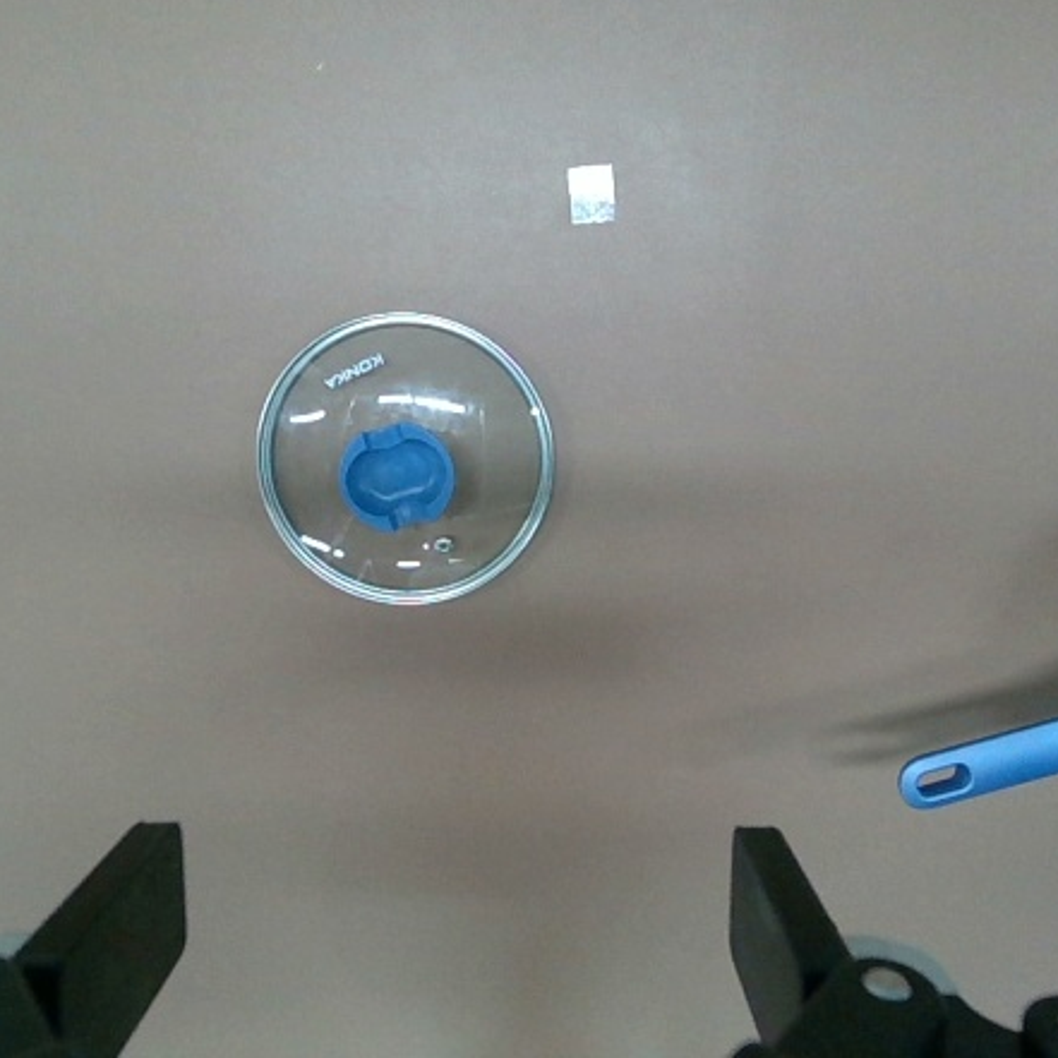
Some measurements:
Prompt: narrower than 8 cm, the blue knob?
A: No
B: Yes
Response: B

